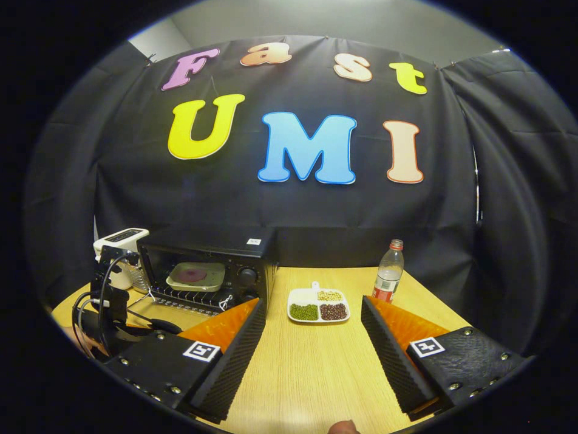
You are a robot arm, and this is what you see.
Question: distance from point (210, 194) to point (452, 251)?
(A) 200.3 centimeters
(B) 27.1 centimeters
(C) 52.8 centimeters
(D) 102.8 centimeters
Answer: D

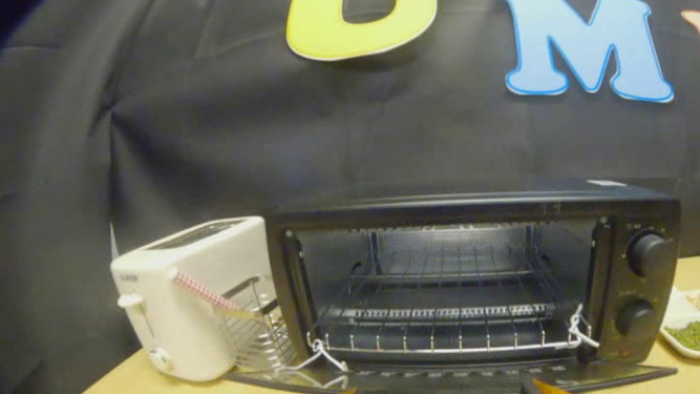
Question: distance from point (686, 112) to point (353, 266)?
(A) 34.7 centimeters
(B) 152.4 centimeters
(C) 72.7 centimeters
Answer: C

